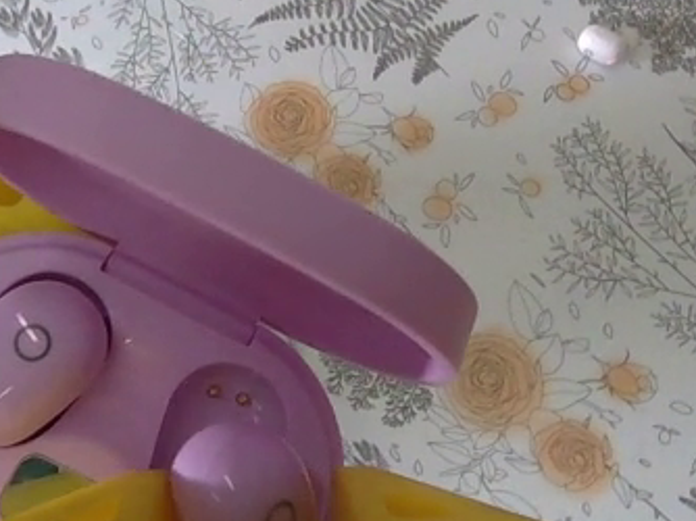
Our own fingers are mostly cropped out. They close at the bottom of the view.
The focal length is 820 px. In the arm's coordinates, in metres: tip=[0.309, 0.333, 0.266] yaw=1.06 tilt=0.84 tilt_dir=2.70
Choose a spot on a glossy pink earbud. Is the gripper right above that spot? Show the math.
Glossy pink earbud: at (246, 507)
Where the gripper would land: (251, 507)
Offset right in the image ≈ 0.000 m
Offset up in the image ≈ 0.000 m
Image right, in the arm's axes = (cos(yaw), sin(yaw)) = (cos(1.06), sin(1.06)) = (0.489, 0.872)
Image up, in the arm's axes = (-sin(yaw), cos(yaw)) = (-0.872, 0.489)
Move = offset right * image right + offset up * image up = 0.000 * (0.489, 0.872) + 0.000 * (-0.872, 0.489) = (0.000, 0.000) m
Target = tip + move = (0.309, 0.333) + (0.000, 0.000) = (0.309, 0.333) m
Length of the move = sqrt(0.000^2 + 0.000^2) = 0.000 m
Lined up (within 0.02 m)? 0.000 < 0.02, so yes
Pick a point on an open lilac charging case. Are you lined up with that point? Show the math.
Open lilac charging case: at (115, 374)
Where the gripper would land: (251, 507)
Offset right in the image ≈ -0.016 m
Offset up in the image ≈ 0.016 m
Image right, in the arm's axes = (cos(yaw), sin(yaw)) = (cos(1.06), sin(1.06)) = (0.489, 0.872)
Image up, in the arm's axes = (-sin(yaw), cos(yaw)) = (-0.872, 0.489)
Move = offset right * image right + offset up * image up = -0.016 * (0.489, 0.872) + 0.016 * (-0.872, 0.489) = (-0.022, -0.006) m
Target = tip + move = (0.309, 0.333) + (-0.022, -0.006) = (0.287, 0.327) m
Length of the move = sqrt((-0.022)^2 + (-0.006)^2) = 0.023 m
Lined up (within 0.02 m)? 0.023 >= 0.02, so no
